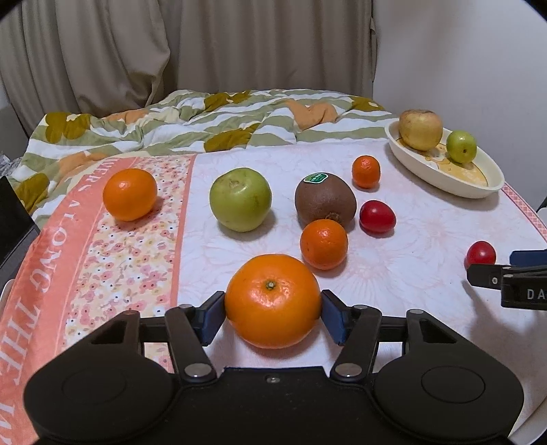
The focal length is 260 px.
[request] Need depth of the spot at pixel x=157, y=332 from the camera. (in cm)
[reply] 9.6 cm
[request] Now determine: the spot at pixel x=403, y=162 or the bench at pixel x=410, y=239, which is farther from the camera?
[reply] the spot at pixel x=403, y=162
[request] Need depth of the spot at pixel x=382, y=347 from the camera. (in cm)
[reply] 14.7 cm
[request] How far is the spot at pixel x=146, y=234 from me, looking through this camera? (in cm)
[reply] 22.7 cm
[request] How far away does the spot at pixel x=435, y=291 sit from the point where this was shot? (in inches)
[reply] 7.0 in
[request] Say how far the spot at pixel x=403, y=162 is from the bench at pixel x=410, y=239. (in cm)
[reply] 12.7 cm
